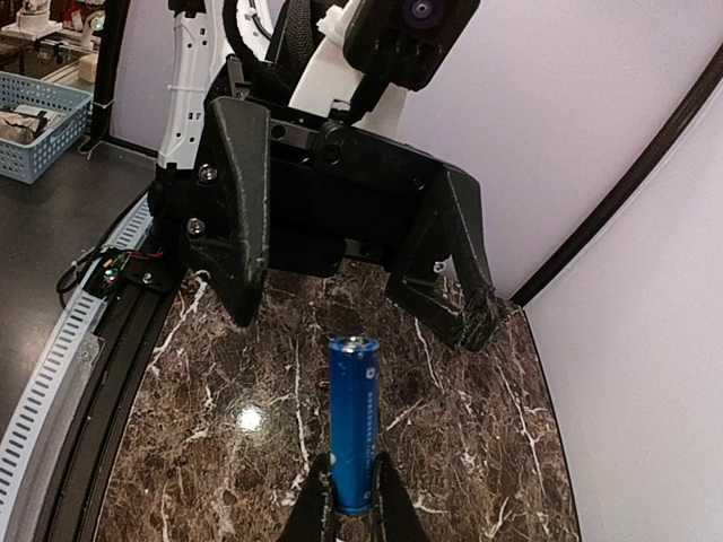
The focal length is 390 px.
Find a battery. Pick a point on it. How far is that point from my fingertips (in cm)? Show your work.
Where the fingertips would meet: pixel (352, 468), depth ~ 9.4 cm
Battery: pixel (354, 424), depth ~ 7.9 cm
Ahead = object depth - fingertip depth = 7.9 - 9.4 = -1.5 cm
Right of the fingertips ~ 0.0 cm
Down from the fingertips ~ -1.9 cm
Distance = sqrt(ahead**2 + right**2 + down**2) = sqrt((-1.5)**2 + 0.0**2 + (-1.9)**2) = 2.4 cm
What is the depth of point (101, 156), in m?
0.588
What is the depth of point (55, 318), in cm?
37.7
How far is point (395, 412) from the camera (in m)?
0.520
